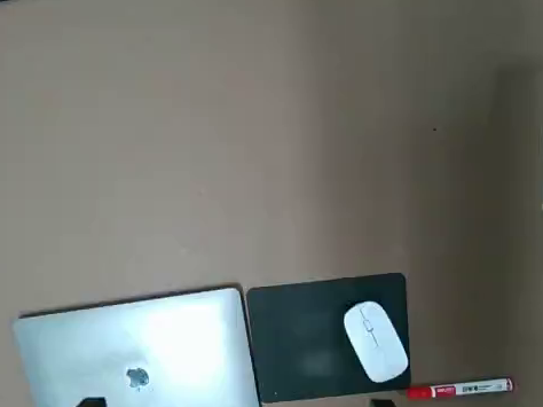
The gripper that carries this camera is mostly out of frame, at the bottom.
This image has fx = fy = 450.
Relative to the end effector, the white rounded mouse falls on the right.
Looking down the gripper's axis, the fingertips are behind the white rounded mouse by forty centimetres.
